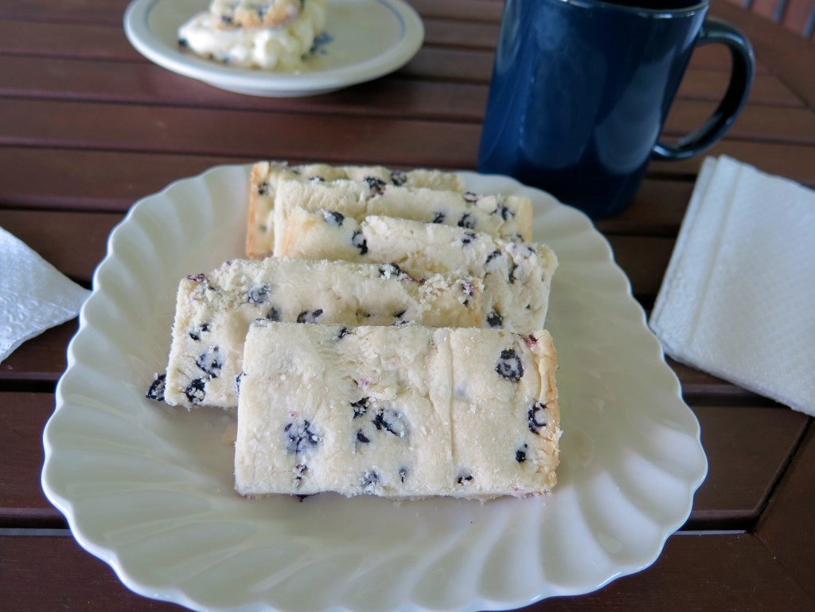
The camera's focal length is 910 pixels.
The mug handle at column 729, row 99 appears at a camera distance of 40.9 cm.
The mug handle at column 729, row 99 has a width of 3.3 cm.
